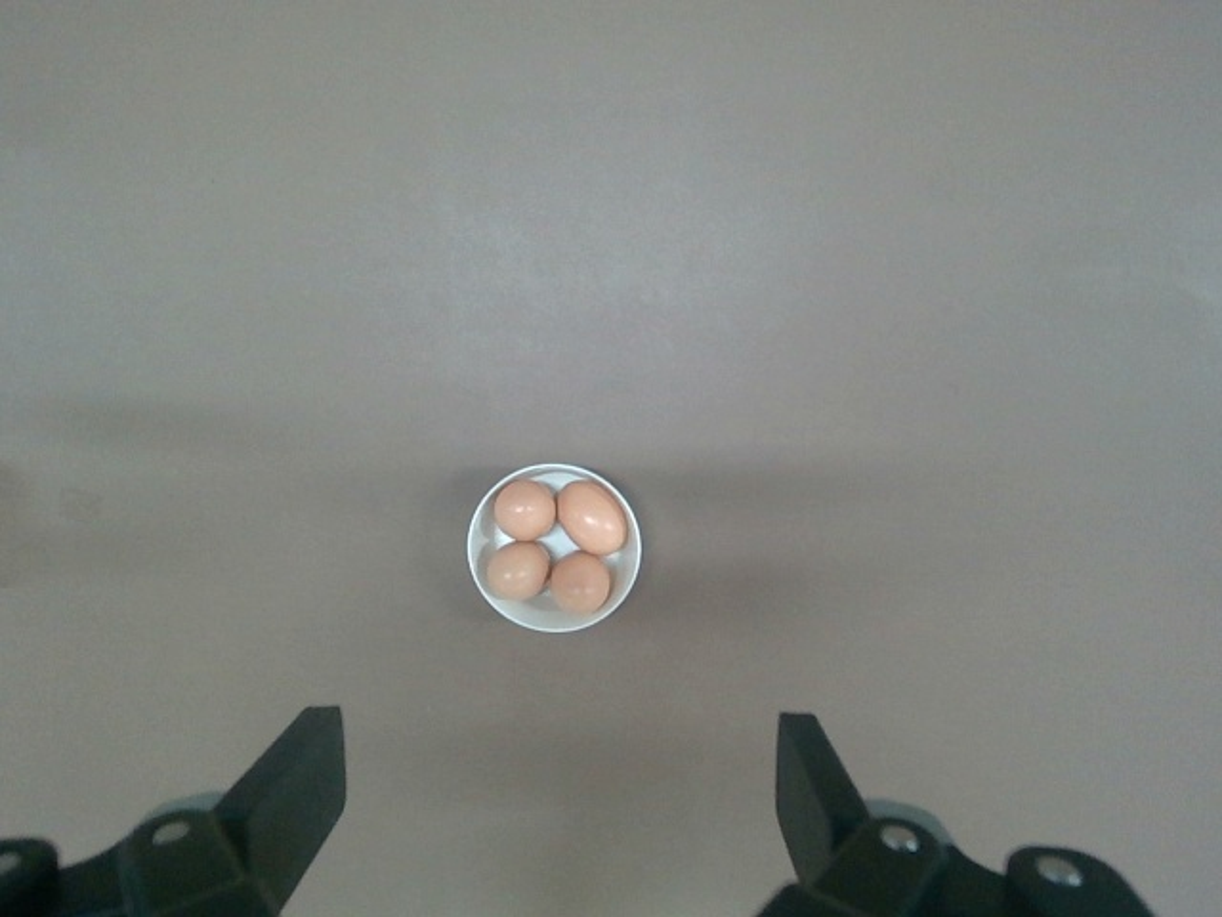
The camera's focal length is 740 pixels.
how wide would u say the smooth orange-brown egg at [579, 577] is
41 millimetres
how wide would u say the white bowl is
120 millimetres
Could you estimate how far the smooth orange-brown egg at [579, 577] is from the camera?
509 millimetres
